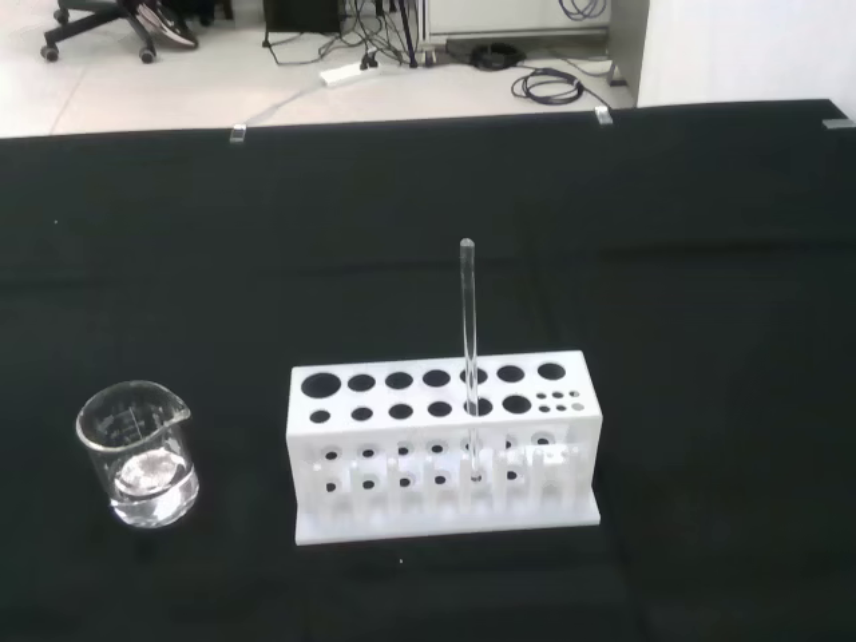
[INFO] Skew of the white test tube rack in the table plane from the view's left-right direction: 3°
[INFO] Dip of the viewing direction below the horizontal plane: 41°
